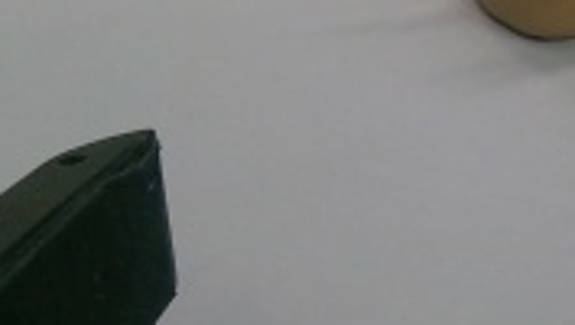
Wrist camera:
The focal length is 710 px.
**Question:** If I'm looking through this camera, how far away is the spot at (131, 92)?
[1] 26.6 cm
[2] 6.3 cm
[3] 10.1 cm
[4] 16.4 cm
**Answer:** 1

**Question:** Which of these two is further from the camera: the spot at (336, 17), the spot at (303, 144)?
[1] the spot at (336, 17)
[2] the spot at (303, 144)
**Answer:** 1

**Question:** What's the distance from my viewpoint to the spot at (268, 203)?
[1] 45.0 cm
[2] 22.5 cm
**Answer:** 2

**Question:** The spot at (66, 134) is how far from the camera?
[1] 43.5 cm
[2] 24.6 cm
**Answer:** 2

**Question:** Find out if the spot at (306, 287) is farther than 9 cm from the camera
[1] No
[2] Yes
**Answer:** 2

